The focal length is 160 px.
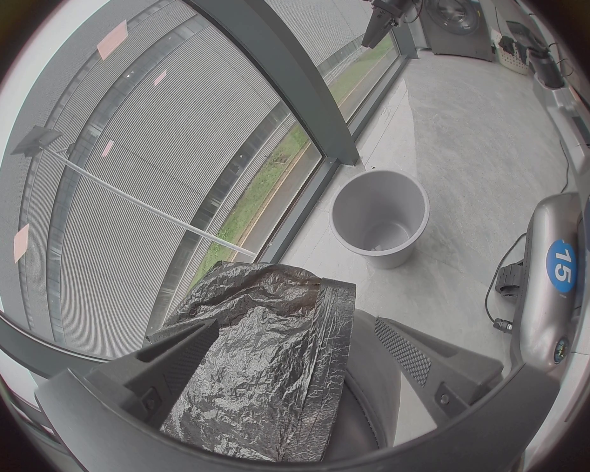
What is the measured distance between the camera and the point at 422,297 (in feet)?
1.277

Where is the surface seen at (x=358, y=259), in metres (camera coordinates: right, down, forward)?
(0.223, 0.082, 0.557)

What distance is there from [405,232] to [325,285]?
50.1cm

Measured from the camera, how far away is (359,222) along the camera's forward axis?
500 millimetres

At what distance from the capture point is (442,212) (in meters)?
0.437

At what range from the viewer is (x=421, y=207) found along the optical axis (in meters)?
0.301

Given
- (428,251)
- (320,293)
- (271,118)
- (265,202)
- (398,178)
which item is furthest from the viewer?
(265,202)

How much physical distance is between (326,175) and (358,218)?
1.134 feet

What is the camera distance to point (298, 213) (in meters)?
0.738

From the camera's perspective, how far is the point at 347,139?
0.621 m

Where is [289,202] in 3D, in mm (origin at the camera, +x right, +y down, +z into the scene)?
(-25, -159, 782)

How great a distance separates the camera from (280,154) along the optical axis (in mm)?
648

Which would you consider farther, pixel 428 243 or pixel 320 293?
pixel 428 243

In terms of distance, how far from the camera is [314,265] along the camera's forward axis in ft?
2.122

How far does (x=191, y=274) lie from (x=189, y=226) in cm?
20.5

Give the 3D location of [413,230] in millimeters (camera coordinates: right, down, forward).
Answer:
(356, -18, 429)

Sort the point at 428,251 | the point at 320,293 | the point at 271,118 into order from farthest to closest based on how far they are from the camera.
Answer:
the point at 271,118, the point at 428,251, the point at 320,293

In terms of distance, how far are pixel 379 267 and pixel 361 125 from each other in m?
0.764

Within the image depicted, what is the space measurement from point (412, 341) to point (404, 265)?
501 mm

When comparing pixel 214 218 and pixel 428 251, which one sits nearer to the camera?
pixel 428 251

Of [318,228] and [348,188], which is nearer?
[348,188]

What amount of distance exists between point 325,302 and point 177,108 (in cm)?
61.9

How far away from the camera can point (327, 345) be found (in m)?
0.094
